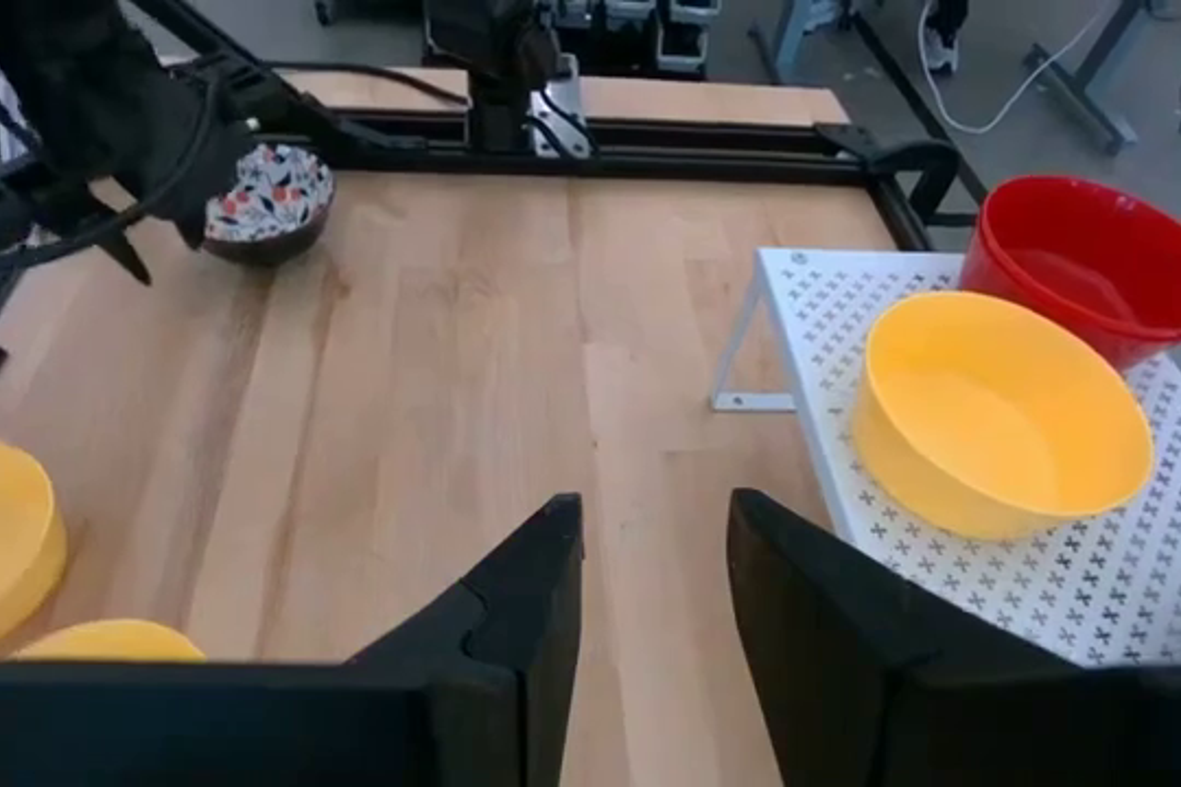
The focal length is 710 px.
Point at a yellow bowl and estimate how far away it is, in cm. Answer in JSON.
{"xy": [1002, 433], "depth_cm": 33.4}
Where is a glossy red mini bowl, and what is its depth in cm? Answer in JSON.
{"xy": [1081, 252], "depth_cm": 40.3}
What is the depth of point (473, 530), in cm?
43.1
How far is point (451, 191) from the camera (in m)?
0.637
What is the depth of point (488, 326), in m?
0.538
